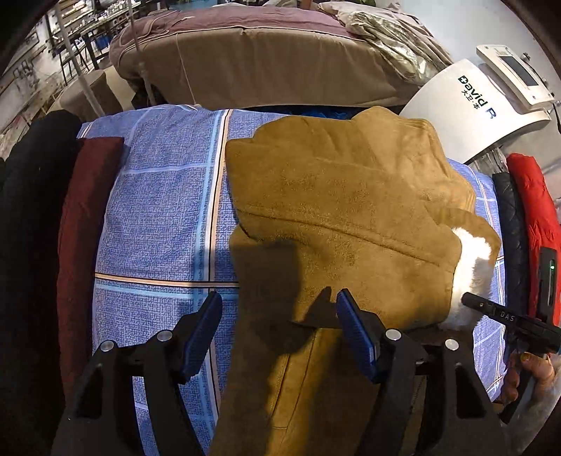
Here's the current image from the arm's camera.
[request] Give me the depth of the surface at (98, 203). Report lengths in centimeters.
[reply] The camera is 20.7 centimeters from the surface at (98, 203).
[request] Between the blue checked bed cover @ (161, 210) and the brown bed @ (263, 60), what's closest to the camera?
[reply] The blue checked bed cover, I think.
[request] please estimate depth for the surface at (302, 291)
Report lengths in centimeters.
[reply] Its depth is about 19.0 centimeters.
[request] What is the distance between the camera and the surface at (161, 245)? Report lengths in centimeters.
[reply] The depth is 23.2 centimeters.
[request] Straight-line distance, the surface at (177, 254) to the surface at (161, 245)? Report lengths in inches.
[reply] About 1.0 inches apart.
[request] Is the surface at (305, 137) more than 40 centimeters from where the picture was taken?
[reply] no
